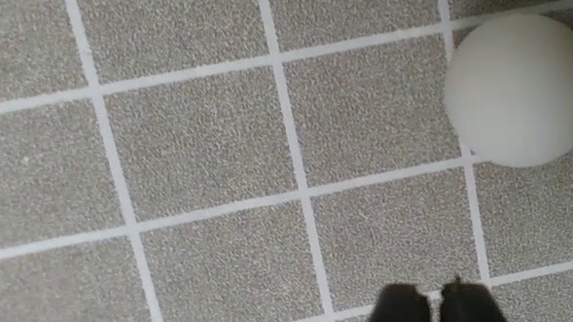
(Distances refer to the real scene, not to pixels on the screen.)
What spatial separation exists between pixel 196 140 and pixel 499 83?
0.083 meters

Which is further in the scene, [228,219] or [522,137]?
[228,219]

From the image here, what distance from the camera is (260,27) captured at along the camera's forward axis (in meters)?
0.235

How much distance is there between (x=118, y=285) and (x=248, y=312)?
0.120 feet

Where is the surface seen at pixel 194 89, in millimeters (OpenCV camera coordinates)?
(-24, -19, 240)

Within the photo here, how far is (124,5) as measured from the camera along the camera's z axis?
23.4 centimetres

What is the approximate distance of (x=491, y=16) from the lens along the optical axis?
0.234 meters

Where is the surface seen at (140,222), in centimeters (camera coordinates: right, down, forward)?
(-3.9, 1.7, 24.9)

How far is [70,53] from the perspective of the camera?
0.237 m

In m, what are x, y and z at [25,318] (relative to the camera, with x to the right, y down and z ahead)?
(-0.070, 0.043, 0.257)

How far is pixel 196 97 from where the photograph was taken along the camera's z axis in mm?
240

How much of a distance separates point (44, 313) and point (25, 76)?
6.6 cm

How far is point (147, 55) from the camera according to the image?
0.779ft

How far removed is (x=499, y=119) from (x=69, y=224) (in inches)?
4.68

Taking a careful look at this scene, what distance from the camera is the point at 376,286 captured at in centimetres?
25.5

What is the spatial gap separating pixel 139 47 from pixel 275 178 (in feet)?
0.164

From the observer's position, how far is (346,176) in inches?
9.70

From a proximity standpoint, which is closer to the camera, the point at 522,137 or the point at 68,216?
the point at 522,137

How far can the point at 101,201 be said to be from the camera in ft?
0.812

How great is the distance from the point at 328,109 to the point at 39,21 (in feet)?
0.252

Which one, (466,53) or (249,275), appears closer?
(466,53)
